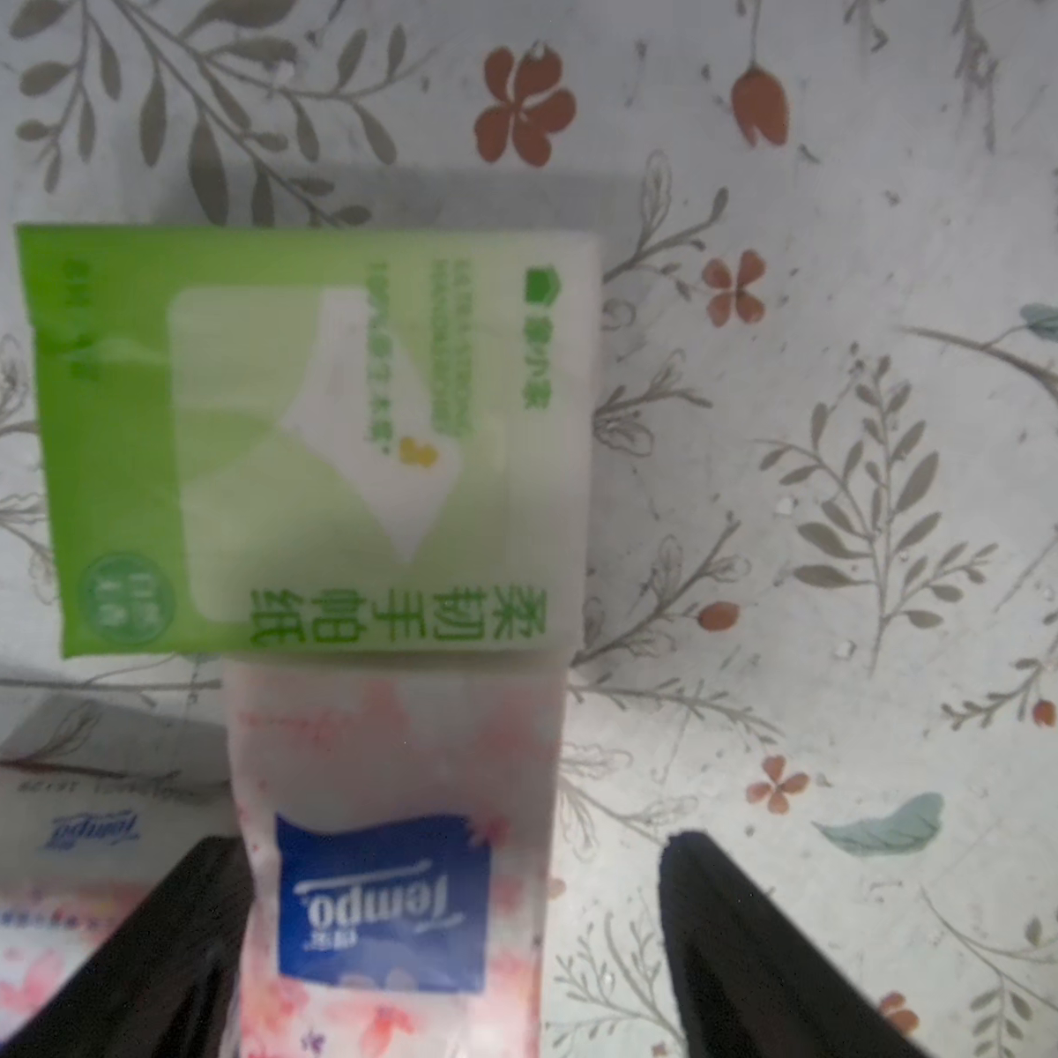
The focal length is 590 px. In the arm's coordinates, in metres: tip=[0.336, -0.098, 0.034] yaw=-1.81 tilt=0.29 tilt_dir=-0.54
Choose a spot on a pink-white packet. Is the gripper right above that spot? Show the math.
Pink-white packet: pixel (397, 769)
Going straight down, the gripper lands at: (446, 864)
Gap right in the image ≈ -0.008 m
Gap up in the image ≈ 0.020 m
Image right, in the arm's axes = (cos(yaw), sin(yaw)) = (cos(-1.81), sin(-1.81)) = (-0.237, -0.972)
Image up, in the arm's axes = (-sin(yaw), cos(yaw)) = (0.972, -0.237)
Move = gap right × image right + gap up × image up = -0.008 × (-0.237, -0.972) + 0.020 × (0.972, -0.237) = (0.021, 0.003) m
New position = tip + move = (0.336, -0.098) + (0.021, 0.003) = (0.357, -0.095) m
Length of the move = √(0.021² + 0.003²) = 0.021 m
Lined up (within 0.02 m)? 0.021 ≥ 0.02, so no
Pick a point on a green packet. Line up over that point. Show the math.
Green packet: pixel (320, 402)
Going straight down, the gripper lands at: (446, 864)
Gap right in the image ≈ -0.016 m
Gap up in the image ≈ 0.068 m
Image right, in the arm's axes = (cos(yaw), sin(yaw)) = (cos(-1.81), sin(-1.81)) = (-0.237, -0.972)
Image up, in the arm's axes = (-sin(yaw), cos(yaw)) = (0.972, -0.237)
Move = gap right × image right + gap up × image up = -0.016 × (-0.237, -0.972) + 0.068 × (0.972, -0.237) = (0.070, -0.001) m
New position = tip + move = (0.336, -0.098) + (0.070, -0.001) = (0.406, -0.099) m
Length of the move = √(0.070² + (-0.001)²) = 0.070 m
Lined up to begin with (within 0.02 m)? 0.070 ≥ 0.02, so no
